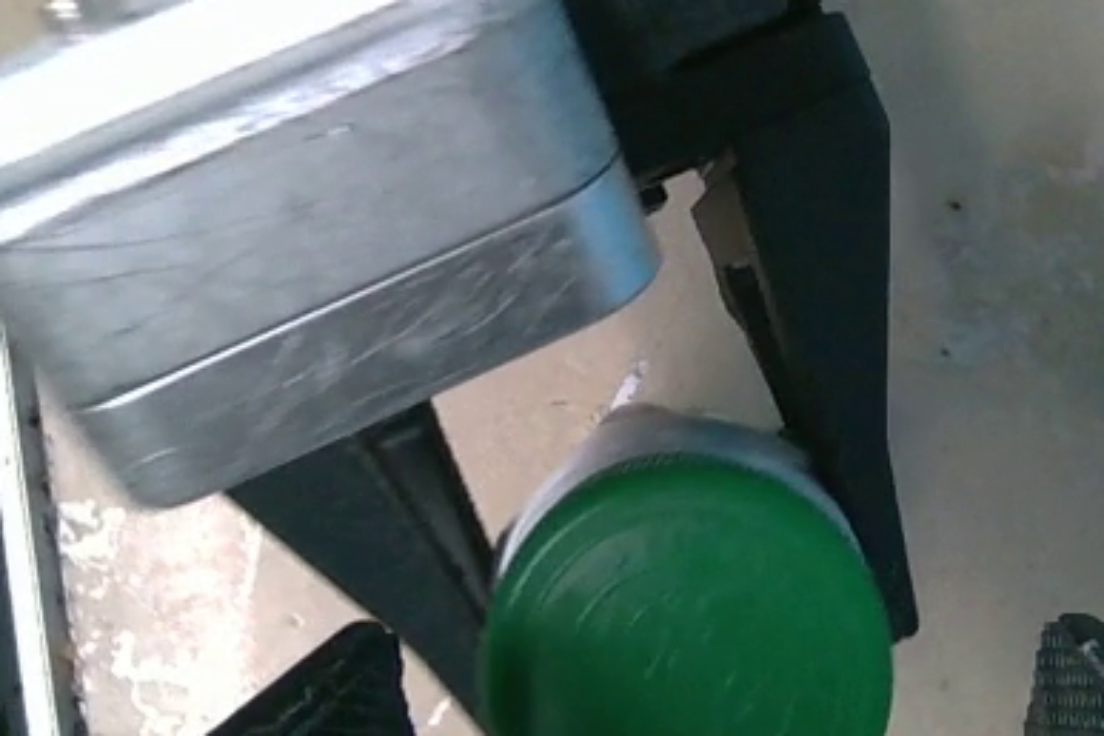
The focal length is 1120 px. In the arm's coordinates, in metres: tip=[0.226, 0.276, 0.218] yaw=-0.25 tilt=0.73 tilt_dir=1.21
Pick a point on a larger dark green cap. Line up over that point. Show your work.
Larger dark green cap: at (686, 631)
Where the gripper would land: (709, 665)
Error right in the picture ≈ -0.003 m
Error up in the picture ≈ 0.002 m
Picture right, in the arm's axes = (cos(yaw), sin(yaw)) = (cos(-0.25), sin(-0.25)) = (0.969, -0.247)
Picture up, in the arm's axes = (-sin(yaw), cos(yaw)) = (0.247, 0.969)
Move = error right × picture right + error up × picture up = -0.003 × (0.969, -0.247) + 0.002 × (0.247, 0.969) = (-0.002, 0.003) m
Goal = tip + move = (0.226, 0.276) + (-0.002, 0.003) = (0.224, 0.279) m
Length of the move = √((-0.002)² + 0.003²) = 0.004 m
Lined up before the move (within 0.02 m)? 0.004 < 0.02, so yes
